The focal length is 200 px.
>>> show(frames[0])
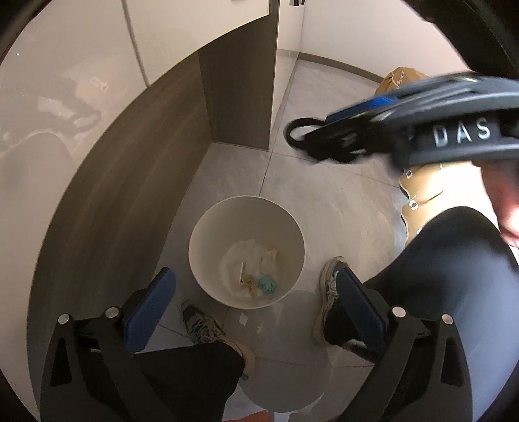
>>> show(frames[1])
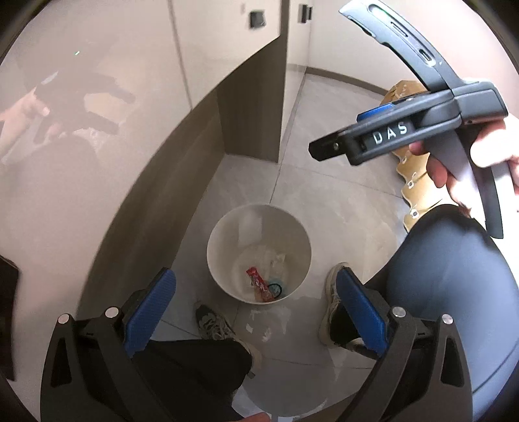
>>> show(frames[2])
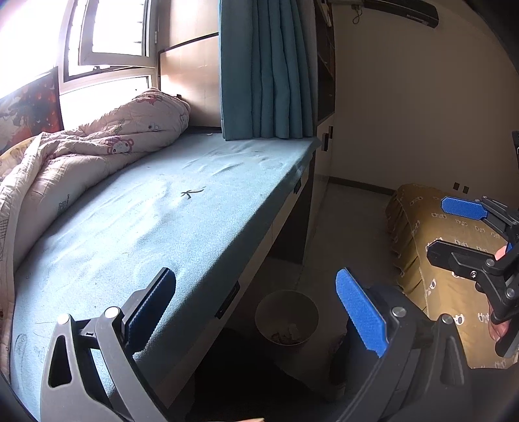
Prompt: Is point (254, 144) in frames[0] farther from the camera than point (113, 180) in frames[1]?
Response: Yes

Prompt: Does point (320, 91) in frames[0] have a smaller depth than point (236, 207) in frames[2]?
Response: No

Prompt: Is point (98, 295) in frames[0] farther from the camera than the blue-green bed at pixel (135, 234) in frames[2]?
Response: Yes

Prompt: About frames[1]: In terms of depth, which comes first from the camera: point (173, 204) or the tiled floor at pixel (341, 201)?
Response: Point (173, 204)

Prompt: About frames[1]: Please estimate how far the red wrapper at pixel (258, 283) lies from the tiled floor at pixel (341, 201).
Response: 0.495 m

